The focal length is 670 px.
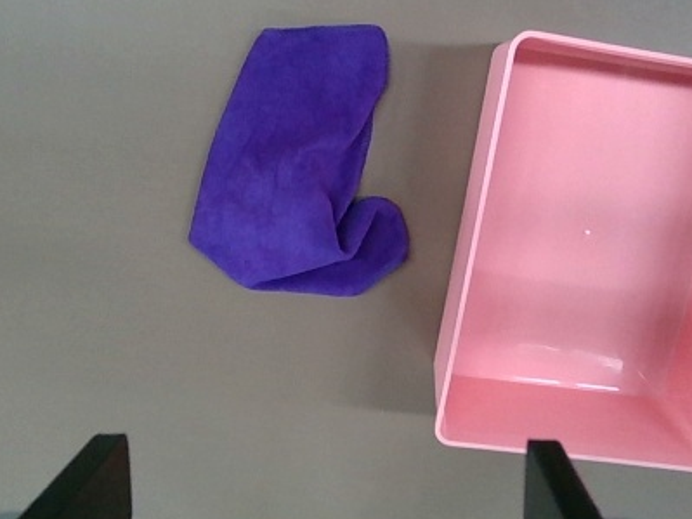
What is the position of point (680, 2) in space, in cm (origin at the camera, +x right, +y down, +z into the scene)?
(27.3, -20.9, 51.8)

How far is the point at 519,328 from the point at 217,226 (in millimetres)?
285

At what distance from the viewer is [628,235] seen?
0.579 meters

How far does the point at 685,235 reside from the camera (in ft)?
1.896

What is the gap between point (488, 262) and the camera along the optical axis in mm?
592

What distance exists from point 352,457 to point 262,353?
139mm

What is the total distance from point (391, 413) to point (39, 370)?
32.9cm

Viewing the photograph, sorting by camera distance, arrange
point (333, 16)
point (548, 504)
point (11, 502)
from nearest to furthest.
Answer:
point (548, 504) → point (333, 16) → point (11, 502)

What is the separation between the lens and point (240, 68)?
0.545 m

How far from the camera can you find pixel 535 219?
0.577 meters

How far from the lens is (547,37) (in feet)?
1.435

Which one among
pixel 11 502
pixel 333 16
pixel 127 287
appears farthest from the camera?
pixel 11 502

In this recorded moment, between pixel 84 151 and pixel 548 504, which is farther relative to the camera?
pixel 84 151

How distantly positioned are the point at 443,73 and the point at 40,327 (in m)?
0.423

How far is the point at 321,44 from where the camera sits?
0.533 m

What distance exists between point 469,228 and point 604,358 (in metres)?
0.209

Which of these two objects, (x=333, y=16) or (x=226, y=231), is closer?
(x=333, y=16)

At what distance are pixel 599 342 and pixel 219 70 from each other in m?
0.415

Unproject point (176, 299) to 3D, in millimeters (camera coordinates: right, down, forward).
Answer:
(-152, 35, 614)

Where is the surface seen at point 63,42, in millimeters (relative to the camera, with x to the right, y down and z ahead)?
(-229, -176, 540)

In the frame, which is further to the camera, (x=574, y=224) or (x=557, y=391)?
(x=557, y=391)

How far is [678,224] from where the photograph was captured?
1.887ft

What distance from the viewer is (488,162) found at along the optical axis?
18.52 inches
